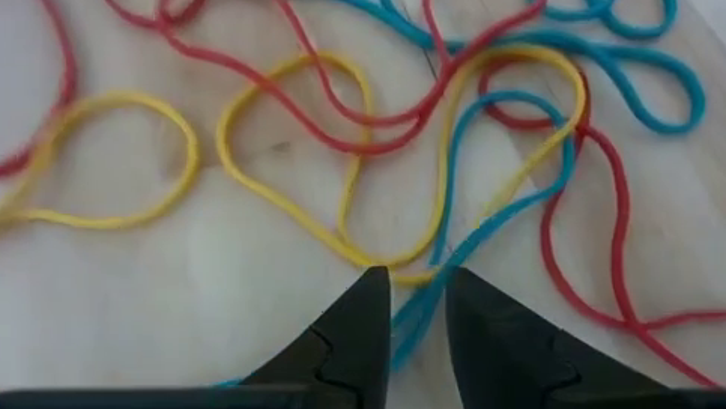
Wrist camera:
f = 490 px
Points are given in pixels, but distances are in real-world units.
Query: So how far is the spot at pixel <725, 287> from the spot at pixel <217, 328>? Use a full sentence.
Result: The distance separating the spot at pixel <725, 287> and the spot at pixel <217, 328> is roughly 12.4 centimetres.
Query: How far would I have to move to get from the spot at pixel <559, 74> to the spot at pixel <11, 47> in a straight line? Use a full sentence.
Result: A straight line from the spot at pixel <559, 74> to the spot at pixel <11, 47> would be 15.2 centimetres long.
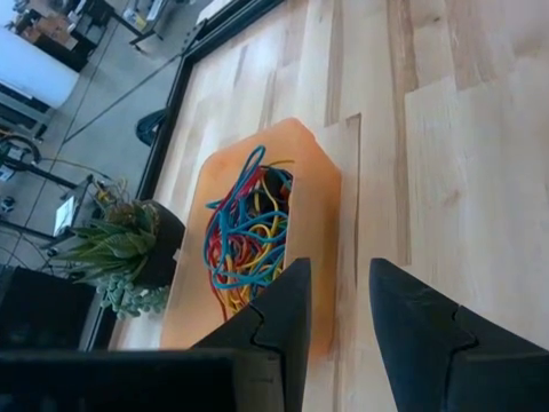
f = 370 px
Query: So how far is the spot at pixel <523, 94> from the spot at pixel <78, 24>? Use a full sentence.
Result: The distance separating the spot at pixel <523, 94> and the spot at pixel <78, 24> is roughly 541.5 centimetres.
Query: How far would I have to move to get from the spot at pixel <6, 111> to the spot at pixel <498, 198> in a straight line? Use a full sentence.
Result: A straight line from the spot at pixel <6, 111> to the spot at pixel <498, 198> would be 535.2 centimetres long.
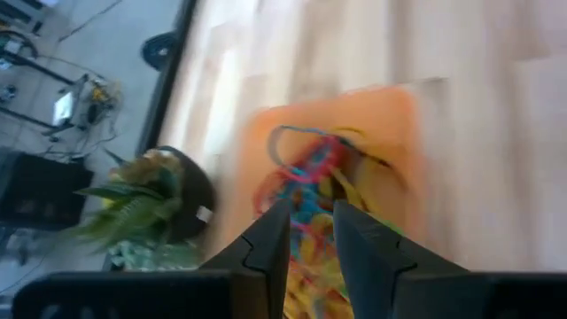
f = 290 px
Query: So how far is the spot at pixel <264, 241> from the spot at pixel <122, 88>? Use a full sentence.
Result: The distance separating the spot at pixel <264, 241> and the spot at pixel <122, 88> is roughly 283.3 centimetres.
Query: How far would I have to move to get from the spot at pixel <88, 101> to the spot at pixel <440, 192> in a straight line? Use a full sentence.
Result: A straight line from the spot at pixel <88, 101> to the spot at pixel <440, 192> would be 316.8 centimetres long.
